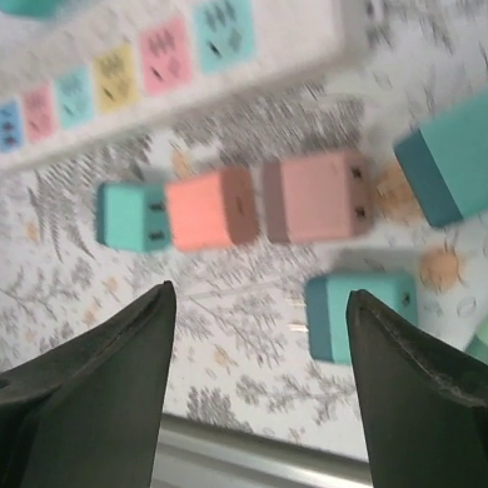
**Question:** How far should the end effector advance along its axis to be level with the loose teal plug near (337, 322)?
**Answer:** around 3.2 centimetres

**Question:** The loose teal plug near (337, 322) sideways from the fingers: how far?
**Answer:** right by 3.3 centimetres

